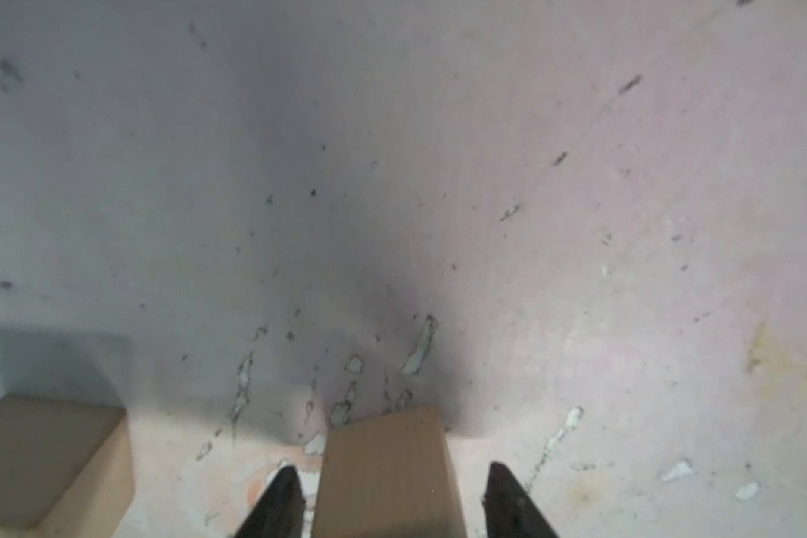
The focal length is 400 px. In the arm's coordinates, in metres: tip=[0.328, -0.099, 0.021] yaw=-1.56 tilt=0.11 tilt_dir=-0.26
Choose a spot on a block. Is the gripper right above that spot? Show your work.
Block: pixel (387, 513)
Where the gripper would land: (392, 469)
Error right in the picture ≈ -0.002 m
Error up in the picture ≈ 0.009 m, after correcting for the viewing angle (in raw pixels, the point is below the landing spot)
Picture right, in the arm's axes = (cos(yaw), sin(yaw)) = (cos(-1.56), sin(-1.56)) = (0.011, -1.000)
Picture up, in the arm's axes = (-sin(yaw), cos(yaw)) = (1.000, 0.011)
Move = error right × picture right + error up × picture up = -0.002 × (0.011, -1.000) + 0.009 × (1.000, 0.011) = (0.009, 0.002) m
Goal = tip + move = (0.328, -0.099) + (0.009, 0.002) = (0.337, -0.097) m
Length of the move = √(0.009² + 0.002²) = 0.009 m
Lined up (within 0.02 m)? 0.009 < 0.02, so yes
